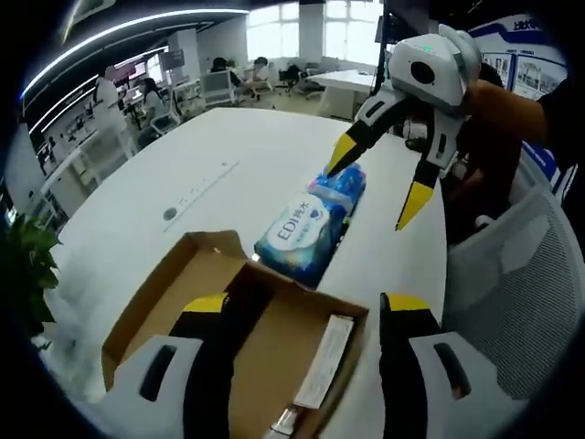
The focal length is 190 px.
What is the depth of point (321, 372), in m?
0.15
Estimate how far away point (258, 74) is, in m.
2.57
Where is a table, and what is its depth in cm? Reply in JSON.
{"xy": [137, 219], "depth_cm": 36.8}
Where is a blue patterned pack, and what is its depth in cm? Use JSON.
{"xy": [341, 183], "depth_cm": 35.9}
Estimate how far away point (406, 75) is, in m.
0.12
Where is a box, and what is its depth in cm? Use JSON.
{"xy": [151, 315], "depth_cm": 20.9}
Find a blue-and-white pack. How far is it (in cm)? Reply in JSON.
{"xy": [302, 234], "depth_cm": 27.4}
